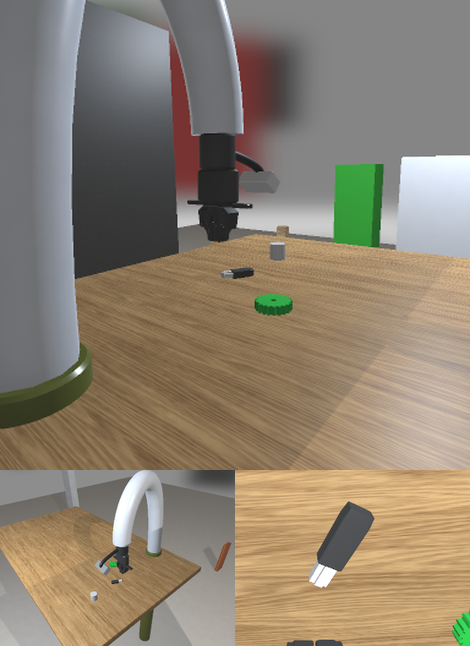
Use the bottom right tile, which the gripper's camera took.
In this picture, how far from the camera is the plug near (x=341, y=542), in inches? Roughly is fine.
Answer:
5
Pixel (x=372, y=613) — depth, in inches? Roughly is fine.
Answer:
7
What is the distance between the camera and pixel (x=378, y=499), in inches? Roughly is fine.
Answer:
6
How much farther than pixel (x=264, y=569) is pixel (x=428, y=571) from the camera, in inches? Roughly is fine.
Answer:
1
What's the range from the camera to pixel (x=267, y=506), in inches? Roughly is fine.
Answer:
5
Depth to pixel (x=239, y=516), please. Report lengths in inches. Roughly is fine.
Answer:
5
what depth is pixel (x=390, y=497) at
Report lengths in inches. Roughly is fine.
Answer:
6
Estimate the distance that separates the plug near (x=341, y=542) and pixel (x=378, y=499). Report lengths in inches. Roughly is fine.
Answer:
1
